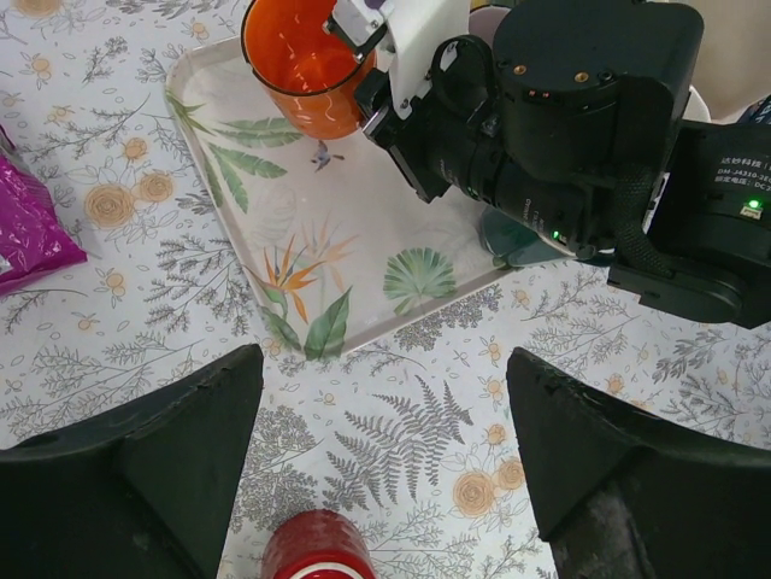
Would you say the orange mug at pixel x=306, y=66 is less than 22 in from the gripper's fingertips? yes
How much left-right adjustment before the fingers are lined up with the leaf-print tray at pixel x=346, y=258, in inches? left by 1.5
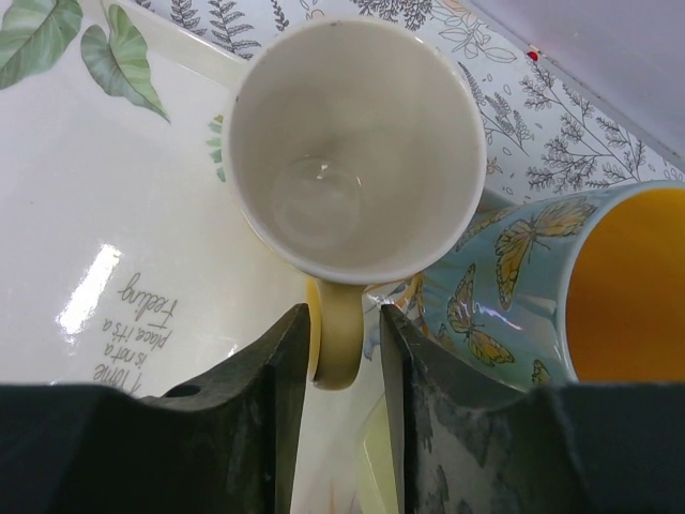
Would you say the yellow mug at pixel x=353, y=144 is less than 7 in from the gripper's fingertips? yes
